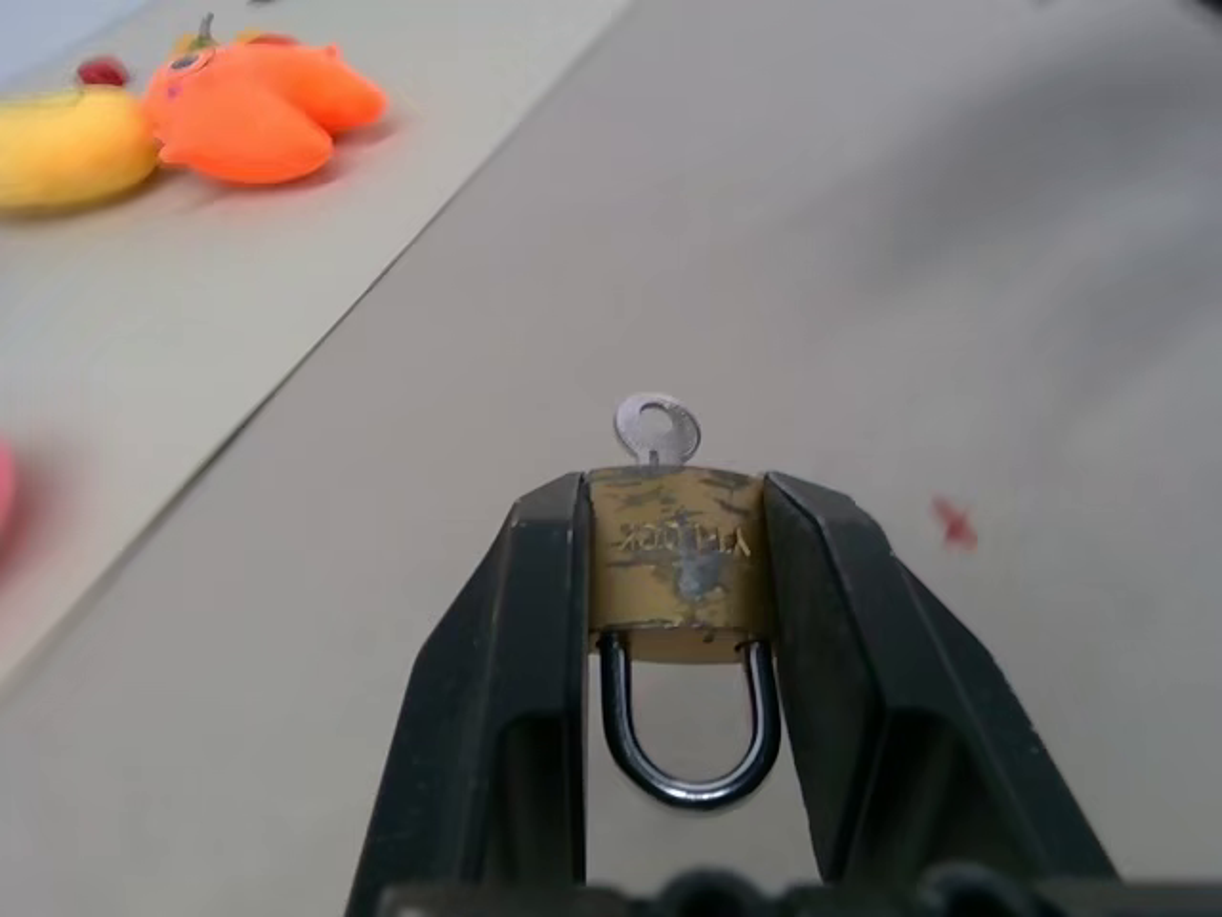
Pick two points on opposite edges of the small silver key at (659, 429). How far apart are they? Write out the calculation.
Actual span ≈ 1.3 cm
Edges: (615, 429), (699, 429)
Span in pixels = 699 − 615 = 84 px
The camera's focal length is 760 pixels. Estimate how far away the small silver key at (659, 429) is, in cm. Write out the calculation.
Depth = focal length × actual span / span in pixels = 760 × 1.3 / 84 = 11.8 cm
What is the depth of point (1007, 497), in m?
0.191
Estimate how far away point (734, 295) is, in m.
0.261
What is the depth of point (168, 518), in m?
0.224
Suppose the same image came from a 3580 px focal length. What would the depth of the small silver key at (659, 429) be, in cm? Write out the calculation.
Depth = focal length × actual span / span in pixels = 3580 × 1.3 / 84 = 55.4 cm
